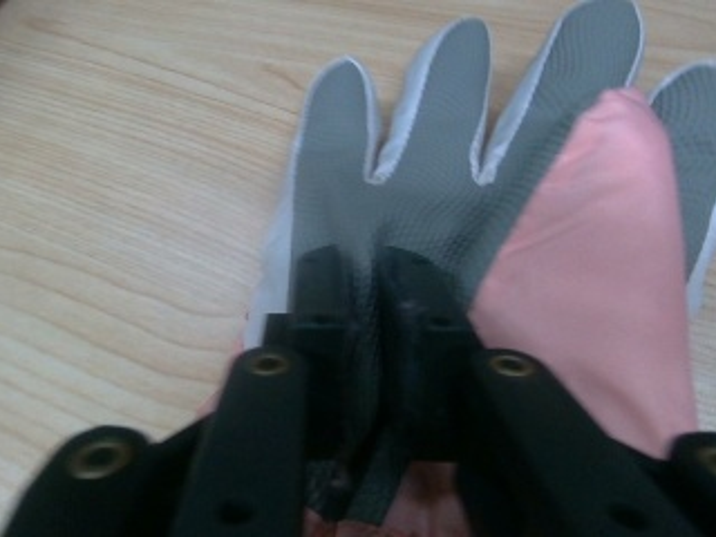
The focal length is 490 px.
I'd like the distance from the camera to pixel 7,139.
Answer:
About 17.0cm.
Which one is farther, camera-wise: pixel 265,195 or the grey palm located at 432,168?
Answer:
Pixel 265,195.
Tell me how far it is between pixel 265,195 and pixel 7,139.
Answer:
About 10.5cm.
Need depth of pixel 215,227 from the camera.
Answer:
About 15.1cm.
